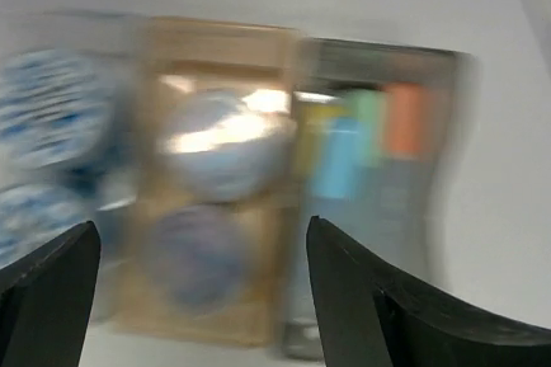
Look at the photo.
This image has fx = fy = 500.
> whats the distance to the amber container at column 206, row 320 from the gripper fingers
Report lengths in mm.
124 mm, roughly.
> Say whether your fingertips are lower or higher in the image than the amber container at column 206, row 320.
In the image, the fingertips appear higher than the amber container at column 206, row 320.
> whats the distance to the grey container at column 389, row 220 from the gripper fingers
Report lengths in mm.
151 mm, roughly.
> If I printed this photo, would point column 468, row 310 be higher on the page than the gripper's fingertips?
No.
